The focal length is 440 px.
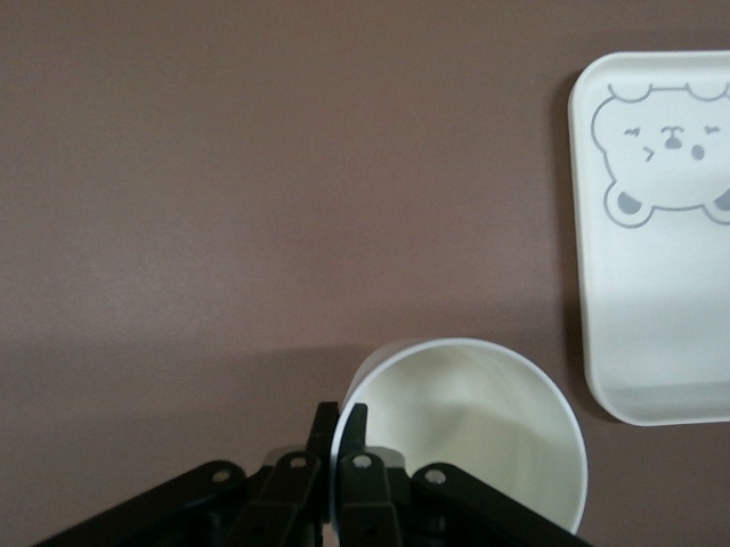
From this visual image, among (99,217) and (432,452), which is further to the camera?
(99,217)

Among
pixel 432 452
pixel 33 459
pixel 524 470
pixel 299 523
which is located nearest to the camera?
pixel 299 523

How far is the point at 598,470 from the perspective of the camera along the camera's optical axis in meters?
0.26

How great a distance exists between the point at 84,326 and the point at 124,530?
0.20 meters

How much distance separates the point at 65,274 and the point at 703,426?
0.39 m

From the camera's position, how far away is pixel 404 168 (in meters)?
0.27

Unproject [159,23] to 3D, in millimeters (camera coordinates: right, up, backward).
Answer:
(-126, 154, -264)

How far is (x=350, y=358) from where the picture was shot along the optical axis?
258 millimetres

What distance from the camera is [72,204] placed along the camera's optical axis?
10.06 inches

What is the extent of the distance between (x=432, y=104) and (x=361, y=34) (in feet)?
0.20

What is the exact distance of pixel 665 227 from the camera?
10.62 inches

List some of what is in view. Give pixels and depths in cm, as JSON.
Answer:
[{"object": "tray", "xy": [674, 343], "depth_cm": 26.6}]

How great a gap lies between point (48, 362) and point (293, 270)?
0.488ft

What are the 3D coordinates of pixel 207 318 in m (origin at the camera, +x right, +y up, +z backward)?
(-0.094, -0.023, -0.255)

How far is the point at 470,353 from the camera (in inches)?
7.19

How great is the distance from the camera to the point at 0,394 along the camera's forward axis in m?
0.25

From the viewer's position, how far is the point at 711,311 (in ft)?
0.88

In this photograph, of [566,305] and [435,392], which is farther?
[566,305]
